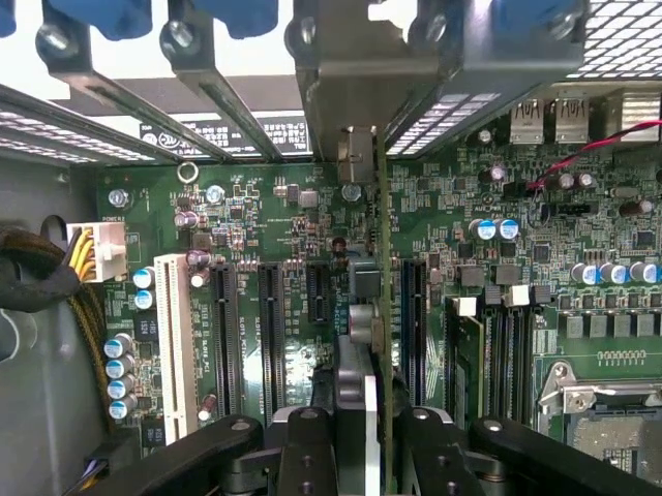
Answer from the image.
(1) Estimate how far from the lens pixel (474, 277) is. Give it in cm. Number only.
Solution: 17.4
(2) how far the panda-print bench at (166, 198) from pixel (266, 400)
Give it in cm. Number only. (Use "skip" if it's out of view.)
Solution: skip
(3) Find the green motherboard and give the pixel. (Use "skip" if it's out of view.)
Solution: (311, 227)
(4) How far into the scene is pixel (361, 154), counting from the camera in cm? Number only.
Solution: 11.7
